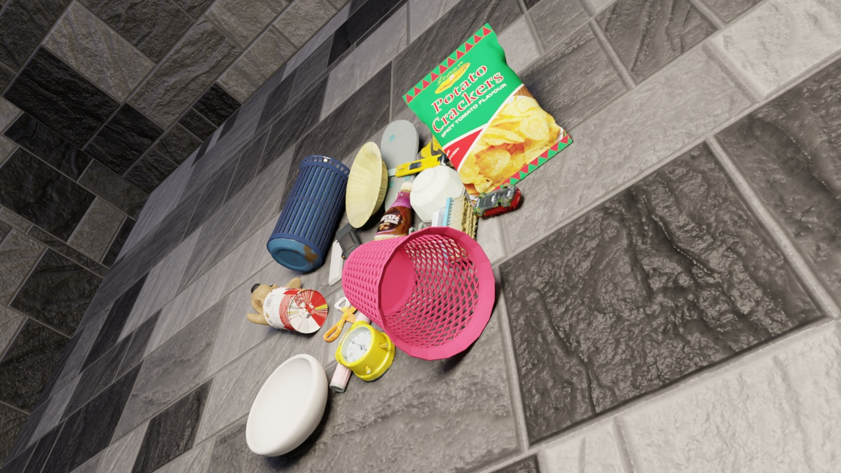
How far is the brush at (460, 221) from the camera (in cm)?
100.5
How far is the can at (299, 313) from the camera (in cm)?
121.5
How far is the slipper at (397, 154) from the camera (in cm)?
130.5
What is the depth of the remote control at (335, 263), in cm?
130.0
